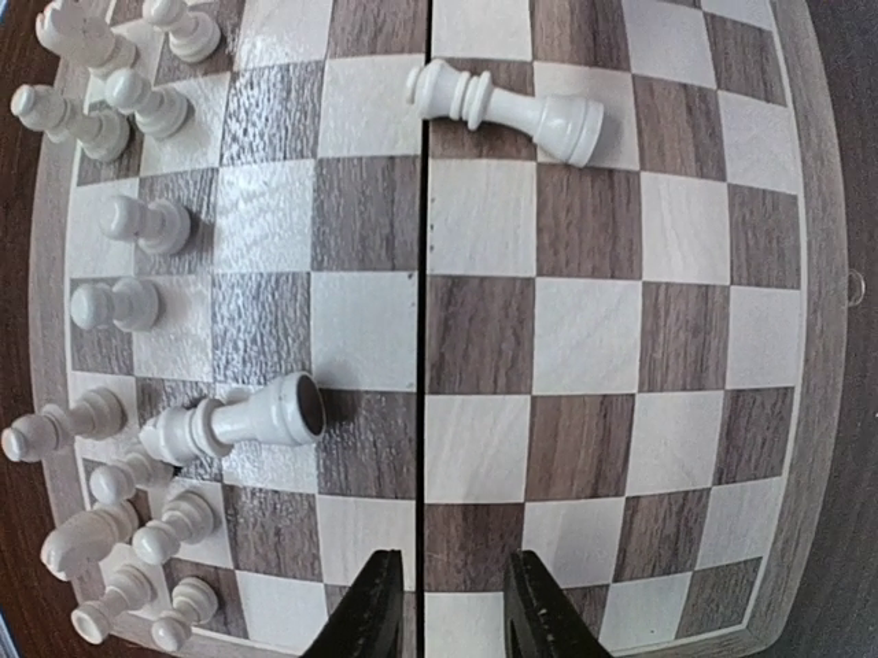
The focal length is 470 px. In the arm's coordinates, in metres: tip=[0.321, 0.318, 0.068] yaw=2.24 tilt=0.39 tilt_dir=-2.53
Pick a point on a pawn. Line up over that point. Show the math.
Pawn: at (126, 305)
Where the gripper would land: (451, 521)
Gap right in the picture ≈ -0.086 m
Gap up in the picture ≈ 0.062 m
Picture right, in the arm's axes = (cos(yaw), sin(yaw)) = (cos(2.24), sin(2.24)) = (-0.620, 0.784)
Picture up, in the arm's axes = (-sin(yaw), cos(yaw)) = (-0.784, -0.620)
Move = gap right × picture right + gap up × picture up = -0.086 × (-0.620, 0.784) + 0.062 × (-0.784, -0.620) = (0.005, -0.106) m
Goal = tip + move = (0.321, 0.318) + (0.005, -0.106) = (0.326, 0.212) m
Distance to move = √(0.005² + (-0.106)²) = 0.106 m
Lined up before the move (within 0.02 m)? 0.106 ≥ 0.02, so no
